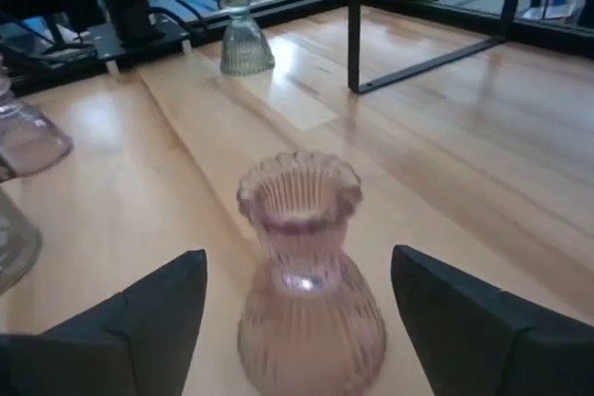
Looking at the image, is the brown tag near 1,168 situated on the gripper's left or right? left
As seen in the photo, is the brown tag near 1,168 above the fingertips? yes
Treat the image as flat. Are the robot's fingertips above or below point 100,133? below
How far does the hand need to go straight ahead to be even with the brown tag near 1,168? 216 millimetres
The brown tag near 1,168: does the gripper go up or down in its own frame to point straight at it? down
